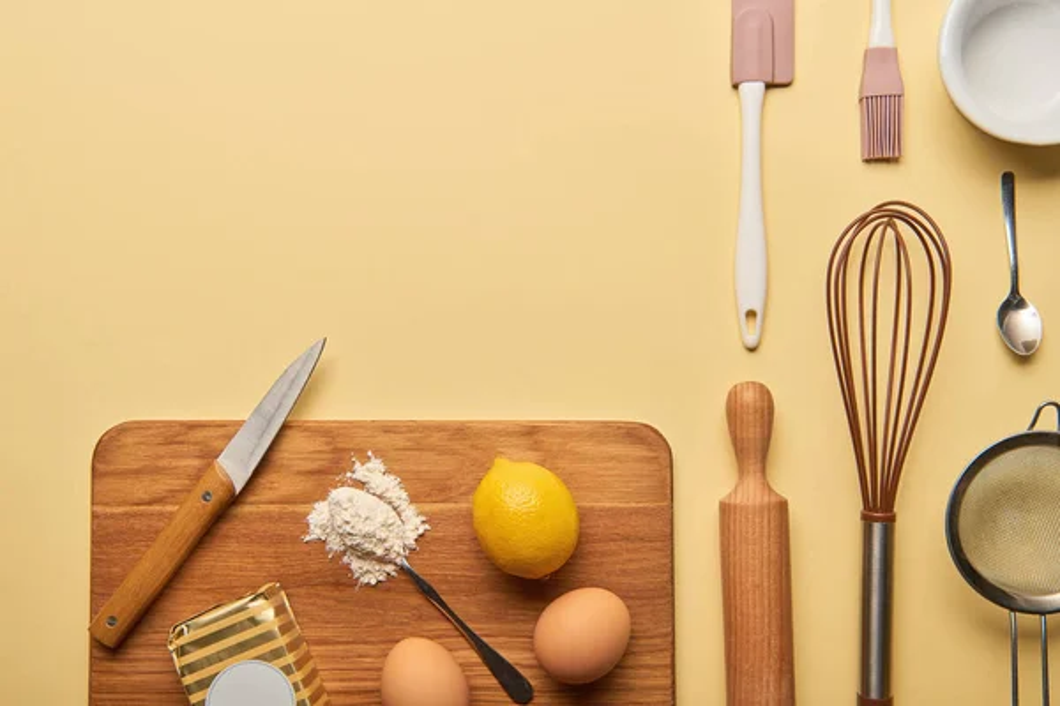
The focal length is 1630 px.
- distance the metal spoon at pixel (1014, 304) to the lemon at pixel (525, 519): 12 in.
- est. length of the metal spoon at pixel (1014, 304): 4 in.
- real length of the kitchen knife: 8 in.
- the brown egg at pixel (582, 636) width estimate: 2 in.
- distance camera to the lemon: 34 in.
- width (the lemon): 2 in.
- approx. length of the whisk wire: 7 in.
